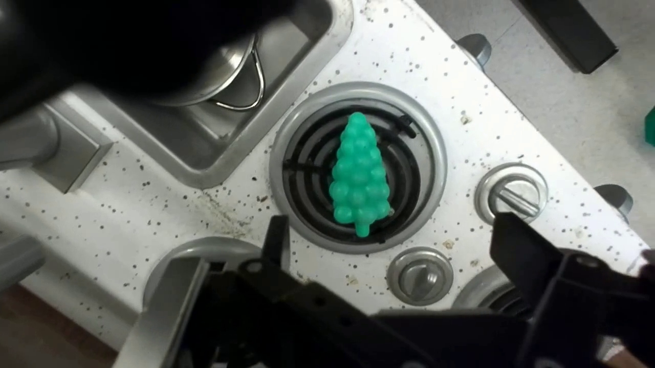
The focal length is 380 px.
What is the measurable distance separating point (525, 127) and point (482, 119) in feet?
0.10

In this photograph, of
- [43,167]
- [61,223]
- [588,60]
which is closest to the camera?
[43,167]

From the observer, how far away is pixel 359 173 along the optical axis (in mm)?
245

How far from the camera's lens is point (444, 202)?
292 mm

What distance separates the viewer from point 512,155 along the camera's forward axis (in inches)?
11.14

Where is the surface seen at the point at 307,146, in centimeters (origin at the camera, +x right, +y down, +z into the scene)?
(-1.4, -2.8, 27.6)

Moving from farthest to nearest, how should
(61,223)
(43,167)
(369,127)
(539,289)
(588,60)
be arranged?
(588,60) → (61,223) → (43,167) → (369,127) → (539,289)

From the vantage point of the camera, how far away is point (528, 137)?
280 mm

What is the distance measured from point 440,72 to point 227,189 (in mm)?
184

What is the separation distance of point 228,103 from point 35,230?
19.4 cm

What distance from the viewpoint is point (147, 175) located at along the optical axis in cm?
29.7

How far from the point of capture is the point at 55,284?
32.4 centimetres

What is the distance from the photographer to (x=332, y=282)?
0.32 meters

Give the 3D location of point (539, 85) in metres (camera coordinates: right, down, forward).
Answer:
(0.482, -0.224, 0.849)

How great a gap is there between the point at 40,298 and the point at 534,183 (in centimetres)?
42.1

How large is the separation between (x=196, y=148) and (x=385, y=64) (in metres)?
0.16

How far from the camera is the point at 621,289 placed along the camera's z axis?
0.11 m

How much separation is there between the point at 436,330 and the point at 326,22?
238 millimetres

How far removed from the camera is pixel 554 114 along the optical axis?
2.834ft

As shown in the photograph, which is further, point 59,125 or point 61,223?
point 61,223

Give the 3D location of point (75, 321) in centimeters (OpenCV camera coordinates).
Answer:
(-22.0, 12.1, 33.1)

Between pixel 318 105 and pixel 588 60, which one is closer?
pixel 318 105

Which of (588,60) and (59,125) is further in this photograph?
(588,60)
